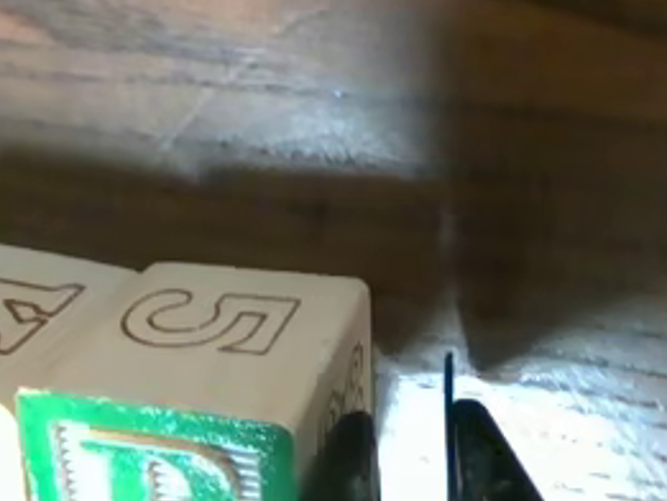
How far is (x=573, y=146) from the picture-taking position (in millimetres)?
91

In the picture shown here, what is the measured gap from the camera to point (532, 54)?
8.8cm

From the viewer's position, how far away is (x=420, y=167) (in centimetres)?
9.7

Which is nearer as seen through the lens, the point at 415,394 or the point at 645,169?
the point at 645,169

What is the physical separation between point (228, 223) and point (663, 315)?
0.05 meters

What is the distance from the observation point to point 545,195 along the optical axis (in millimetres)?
94

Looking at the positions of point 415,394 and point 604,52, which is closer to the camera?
point 604,52

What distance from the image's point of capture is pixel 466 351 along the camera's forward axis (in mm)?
106

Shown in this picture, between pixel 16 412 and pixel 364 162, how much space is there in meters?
0.05

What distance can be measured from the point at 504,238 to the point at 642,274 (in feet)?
0.05

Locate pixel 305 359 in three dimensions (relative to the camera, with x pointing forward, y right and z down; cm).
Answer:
(9.2, -0.3, 1.2)

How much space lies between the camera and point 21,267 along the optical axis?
112 millimetres

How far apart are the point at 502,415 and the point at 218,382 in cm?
4.0

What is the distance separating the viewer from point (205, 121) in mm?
102

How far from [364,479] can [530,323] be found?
3.2 centimetres

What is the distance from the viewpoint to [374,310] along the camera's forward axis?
0.11 meters

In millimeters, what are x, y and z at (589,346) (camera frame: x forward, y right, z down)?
(100, 31, 12)

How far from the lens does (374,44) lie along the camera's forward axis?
0.303 feet

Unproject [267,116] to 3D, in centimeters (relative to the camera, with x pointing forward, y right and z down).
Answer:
(10.0, -0.8, -1.6)

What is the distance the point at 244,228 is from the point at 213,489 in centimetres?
3.3
